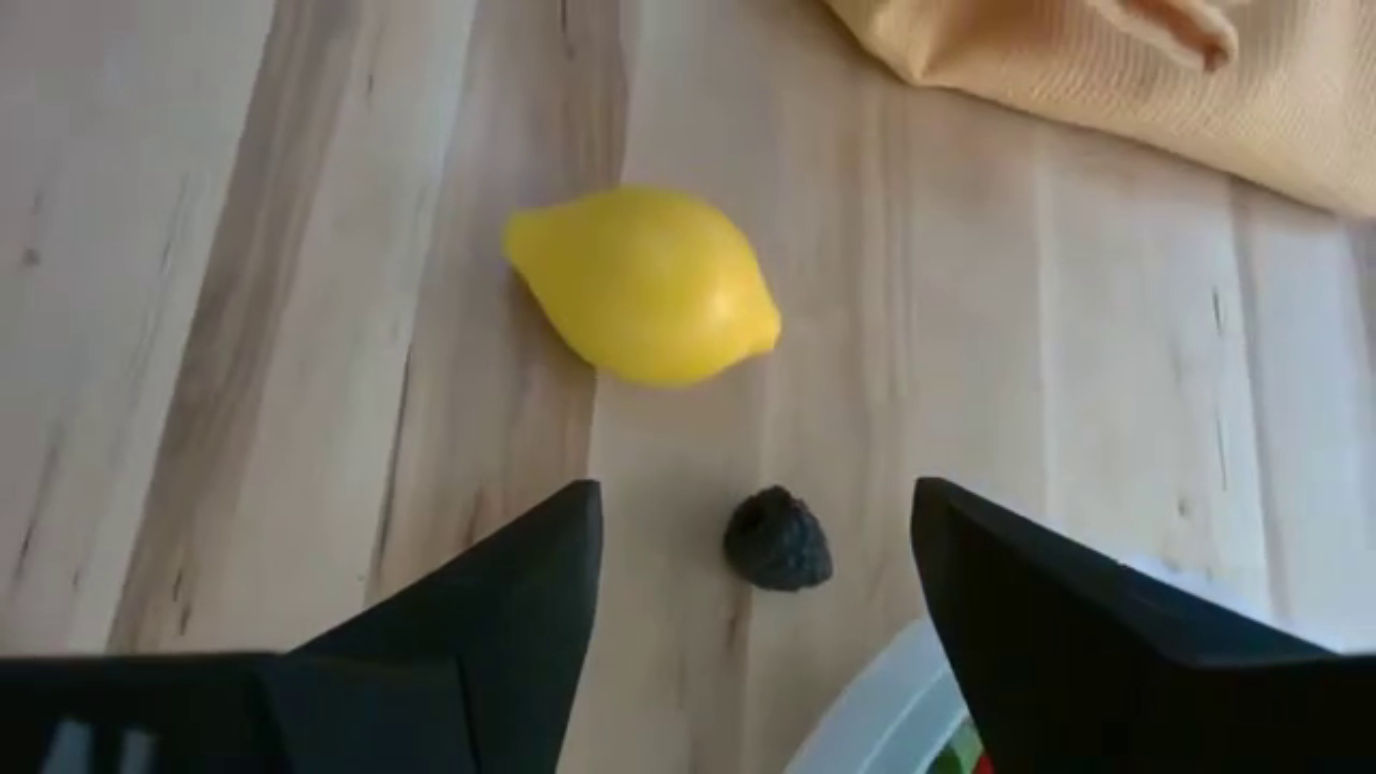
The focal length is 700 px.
Input: True or false: the small dark fruit at pixel <775, 540> is not larger than the lemon in real life?
Output: True.
Input: If you need the longer item, which of the small dark fruit at pixel <775, 540> or the lemon should you not choose?
Output: The small dark fruit.
